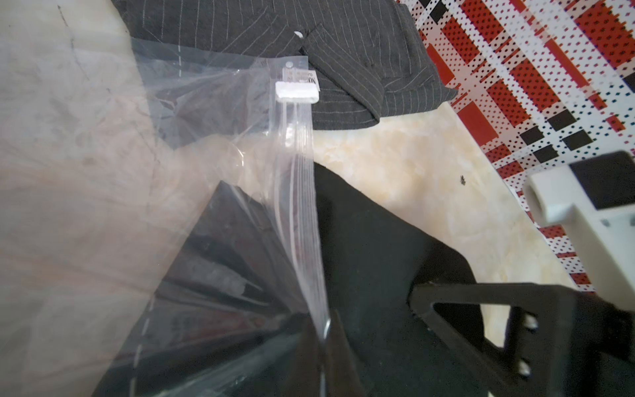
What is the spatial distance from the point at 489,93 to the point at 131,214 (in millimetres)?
454

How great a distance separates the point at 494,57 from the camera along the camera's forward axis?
316mm

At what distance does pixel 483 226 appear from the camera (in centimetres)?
25.6

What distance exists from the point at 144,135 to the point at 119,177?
0.03 m

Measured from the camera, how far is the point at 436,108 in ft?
0.93

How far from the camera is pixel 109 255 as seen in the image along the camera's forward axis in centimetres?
13.1

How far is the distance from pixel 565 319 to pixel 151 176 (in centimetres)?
24.9

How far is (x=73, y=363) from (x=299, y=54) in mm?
260

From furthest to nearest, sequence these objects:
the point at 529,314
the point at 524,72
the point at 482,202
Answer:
the point at 524,72 → the point at 482,202 → the point at 529,314

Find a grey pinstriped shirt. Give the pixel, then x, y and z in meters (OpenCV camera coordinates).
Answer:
(343, 51), at (0.026, -0.148, 0.243)

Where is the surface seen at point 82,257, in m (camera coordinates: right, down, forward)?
(-0.135, 0.033, 0.126)

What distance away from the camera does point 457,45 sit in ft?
1.13

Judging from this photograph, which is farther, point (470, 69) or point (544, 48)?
point (470, 69)

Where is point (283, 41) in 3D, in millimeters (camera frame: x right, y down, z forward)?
(-35, -139, 214)

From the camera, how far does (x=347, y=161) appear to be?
216mm

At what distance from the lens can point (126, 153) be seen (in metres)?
0.15

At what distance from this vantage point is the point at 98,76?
0.16 metres

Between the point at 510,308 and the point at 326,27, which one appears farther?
the point at 326,27
